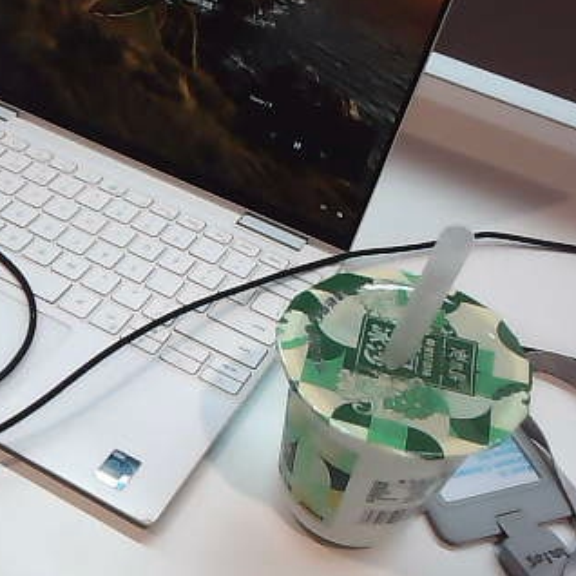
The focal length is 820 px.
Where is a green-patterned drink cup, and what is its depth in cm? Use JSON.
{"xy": [379, 435], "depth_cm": 27.4}
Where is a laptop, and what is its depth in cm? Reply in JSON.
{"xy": [165, 129], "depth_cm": 48.8}
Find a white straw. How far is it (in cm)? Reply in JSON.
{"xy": [455, 241], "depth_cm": 24.5}
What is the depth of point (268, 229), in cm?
47.5
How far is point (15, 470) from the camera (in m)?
0.365
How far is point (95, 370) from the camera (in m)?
0.395
